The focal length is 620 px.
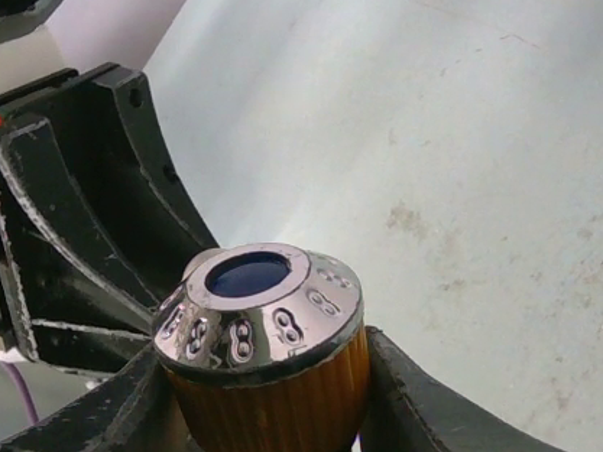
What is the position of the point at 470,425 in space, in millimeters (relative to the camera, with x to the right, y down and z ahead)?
(23, 28, 86)

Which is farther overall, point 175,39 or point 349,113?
point 175,39

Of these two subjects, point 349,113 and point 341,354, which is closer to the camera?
point 341,354

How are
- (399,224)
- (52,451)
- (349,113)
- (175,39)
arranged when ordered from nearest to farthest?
(52,451) < (399,224) < (349,113) < (175,39)

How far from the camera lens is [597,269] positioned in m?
0.37

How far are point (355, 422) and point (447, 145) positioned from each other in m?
0.36

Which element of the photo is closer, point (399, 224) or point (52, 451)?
point (52, 451)

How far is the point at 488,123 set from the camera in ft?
1.44

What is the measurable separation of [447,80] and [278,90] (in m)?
0.17

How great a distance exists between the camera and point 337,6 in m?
0.56

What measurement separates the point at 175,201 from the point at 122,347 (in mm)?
61

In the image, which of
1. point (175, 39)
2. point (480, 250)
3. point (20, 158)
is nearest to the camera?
point (20, 158)

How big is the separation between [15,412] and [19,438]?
27.27 inches

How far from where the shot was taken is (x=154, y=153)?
0.24 m

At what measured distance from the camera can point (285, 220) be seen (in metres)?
0.52

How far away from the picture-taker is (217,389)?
100 millimetres

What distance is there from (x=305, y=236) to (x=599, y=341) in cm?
23.0

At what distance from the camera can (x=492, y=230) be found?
414 mm

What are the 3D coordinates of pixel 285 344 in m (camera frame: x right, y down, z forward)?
(-0.003, 0.019, 0.099)

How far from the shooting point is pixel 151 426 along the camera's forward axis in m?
0.10

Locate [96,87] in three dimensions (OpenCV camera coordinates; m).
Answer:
(-0.076, -0.051, 0.229)

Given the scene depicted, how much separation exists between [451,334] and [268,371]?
1.090 ft

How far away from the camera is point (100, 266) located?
0.696ft
